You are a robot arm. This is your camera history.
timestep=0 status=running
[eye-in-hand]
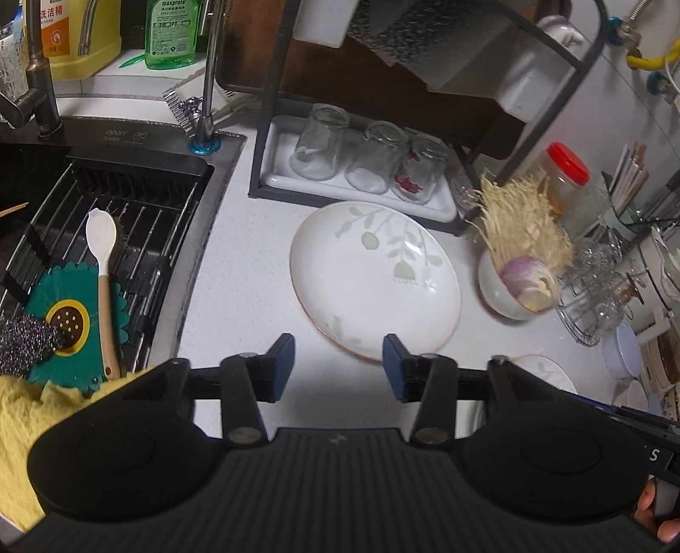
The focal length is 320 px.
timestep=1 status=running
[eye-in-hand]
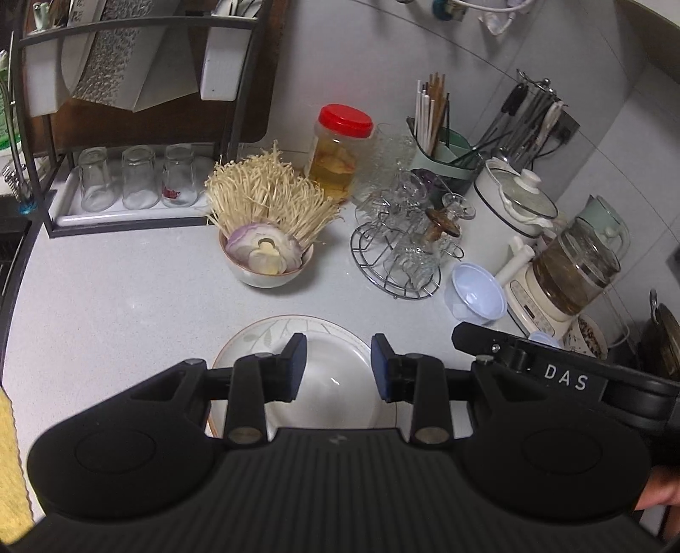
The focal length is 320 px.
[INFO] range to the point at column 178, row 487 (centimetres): 4.1
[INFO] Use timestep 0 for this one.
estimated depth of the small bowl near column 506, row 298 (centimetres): 32.0
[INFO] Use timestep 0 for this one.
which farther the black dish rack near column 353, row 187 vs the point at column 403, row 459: black dish rack near column 353, row 187
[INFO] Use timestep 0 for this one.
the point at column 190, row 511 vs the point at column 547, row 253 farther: point at column 547, row 253
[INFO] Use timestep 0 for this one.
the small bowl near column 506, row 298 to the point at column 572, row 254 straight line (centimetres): 14.9
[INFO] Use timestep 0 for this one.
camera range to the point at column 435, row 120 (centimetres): 37.0
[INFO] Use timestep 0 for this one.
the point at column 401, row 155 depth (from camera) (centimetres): 39.6
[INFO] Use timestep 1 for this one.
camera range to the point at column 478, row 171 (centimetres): 60.7
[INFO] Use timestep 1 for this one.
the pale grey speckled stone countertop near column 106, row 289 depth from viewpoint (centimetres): 32.1
